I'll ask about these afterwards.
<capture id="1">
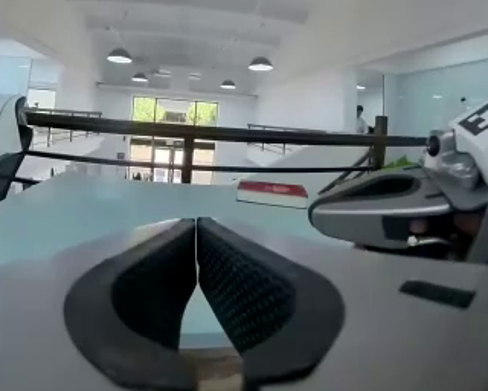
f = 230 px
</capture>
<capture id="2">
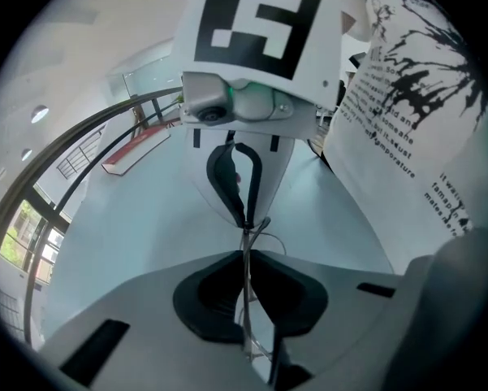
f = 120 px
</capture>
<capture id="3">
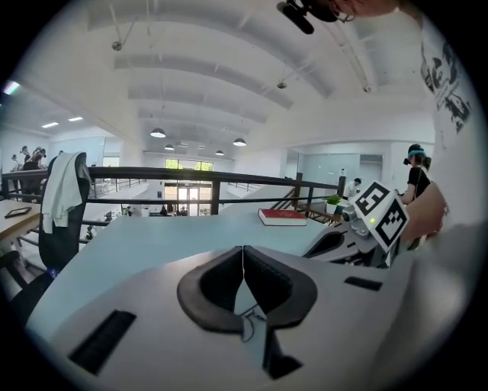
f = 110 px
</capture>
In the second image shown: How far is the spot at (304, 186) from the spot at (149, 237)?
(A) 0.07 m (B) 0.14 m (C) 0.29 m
C
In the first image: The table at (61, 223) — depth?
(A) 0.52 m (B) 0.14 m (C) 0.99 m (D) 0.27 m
A
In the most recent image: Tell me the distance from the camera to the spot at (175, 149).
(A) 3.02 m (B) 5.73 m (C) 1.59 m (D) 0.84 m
B
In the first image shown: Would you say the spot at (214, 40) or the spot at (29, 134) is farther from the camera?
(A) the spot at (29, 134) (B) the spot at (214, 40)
B
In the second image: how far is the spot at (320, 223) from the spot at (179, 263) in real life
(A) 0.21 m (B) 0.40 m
A
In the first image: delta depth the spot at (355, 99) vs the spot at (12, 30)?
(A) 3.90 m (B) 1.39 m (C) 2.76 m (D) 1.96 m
C
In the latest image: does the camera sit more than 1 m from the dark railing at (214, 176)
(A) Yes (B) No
B
